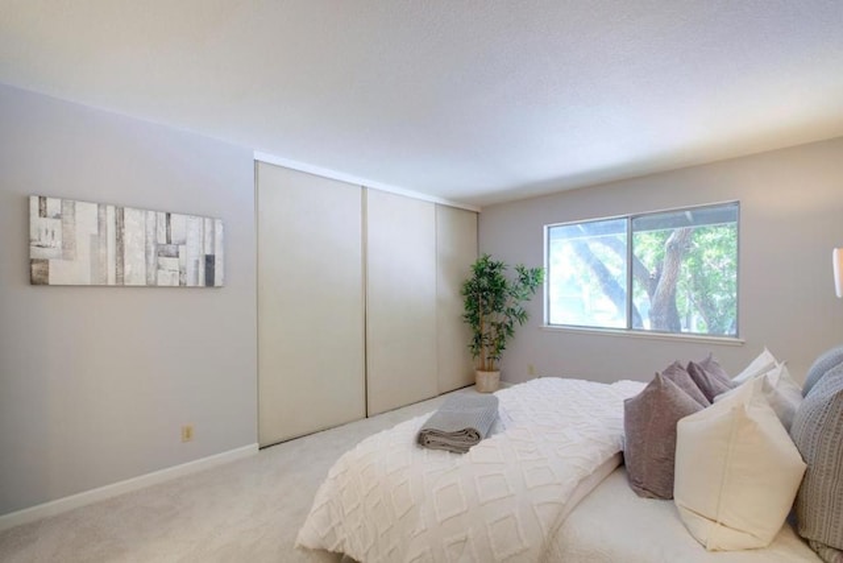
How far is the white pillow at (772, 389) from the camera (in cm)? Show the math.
Opposite edges: (714, 398), (790, 428)
Physical size ~ 29.8 cm
Apparent size = sqrt((790 - 714)**2 + (428 - 398)**2) = 82 px
Focal length ~ 380 px
Distance = focal length * physical size / apparent size = 380 * 29.8 / 82 = 138.1 cm
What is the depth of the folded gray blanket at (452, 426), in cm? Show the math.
Opposite edges: (436, 450), (492, 393)
Physical size ~ 35.1 cm
Apparent size = sqrt((492 - 436)**2 + (450 - 393)**2) = 80 px
Distance = focal length * physical size / apparent size = 380 * 35.1 / 80 = 166.7 cm
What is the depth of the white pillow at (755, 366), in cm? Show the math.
Opposite edges: (736, 385), (771, 352)
Physical size ~ 25.0 cm
Apparent size = sqrt((771 - 736)**2 + (385 - 352)**2) = 48 px
Distance = focal length * physical size / apparent size = 380 * 25.0 / 48 = 197.9 cm
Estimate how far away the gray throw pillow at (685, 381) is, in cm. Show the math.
Opposite edges: (667, 366), (710, 403)
Physical size ~ 23.6 cm
Apparent size = sqrt((710 - 667)**2 + (403 - 366)**2) = 57 px
Distance = focal length * physical size / apparent size = 380 * 23.6 / 57 = 157.3 cm
